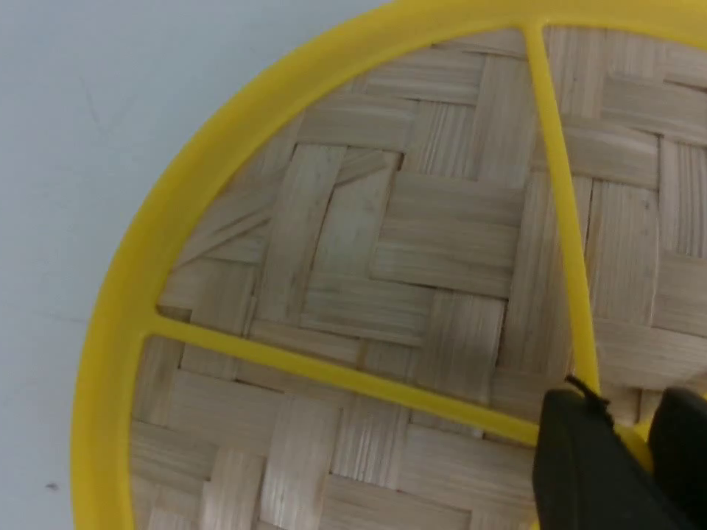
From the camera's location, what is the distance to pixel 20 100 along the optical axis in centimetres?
25.7

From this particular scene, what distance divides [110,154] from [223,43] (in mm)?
62

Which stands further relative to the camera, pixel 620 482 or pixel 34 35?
pixel 34 35

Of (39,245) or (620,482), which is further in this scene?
(39,245)

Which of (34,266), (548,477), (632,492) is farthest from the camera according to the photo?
(34,266)

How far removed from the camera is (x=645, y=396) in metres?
0.12

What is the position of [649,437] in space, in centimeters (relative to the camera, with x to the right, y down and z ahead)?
(4.9, 2.8, 10.9)

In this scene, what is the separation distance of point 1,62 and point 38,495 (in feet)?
0.53

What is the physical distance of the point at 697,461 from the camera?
9.6cm

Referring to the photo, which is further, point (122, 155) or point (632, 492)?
point (122, 155)

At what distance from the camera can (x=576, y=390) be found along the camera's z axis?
123mm

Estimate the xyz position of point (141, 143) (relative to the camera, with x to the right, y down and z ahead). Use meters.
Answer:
(-0.080, -0.046, 0.253)

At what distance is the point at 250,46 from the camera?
0.857 feet

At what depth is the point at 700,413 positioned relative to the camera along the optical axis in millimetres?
103

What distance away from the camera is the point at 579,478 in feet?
0.30

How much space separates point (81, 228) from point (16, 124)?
5.0 cm

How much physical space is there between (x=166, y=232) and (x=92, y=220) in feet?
0.36

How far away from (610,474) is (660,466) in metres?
0.02

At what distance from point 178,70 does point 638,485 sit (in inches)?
8.94

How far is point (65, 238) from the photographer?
244 millimetres

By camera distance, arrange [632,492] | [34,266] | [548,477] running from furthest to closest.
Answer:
[34,266], [548,477], [632,492]

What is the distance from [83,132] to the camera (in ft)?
0.83

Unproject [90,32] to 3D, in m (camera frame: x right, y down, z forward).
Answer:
(-0.103, -0.091, 0.263)
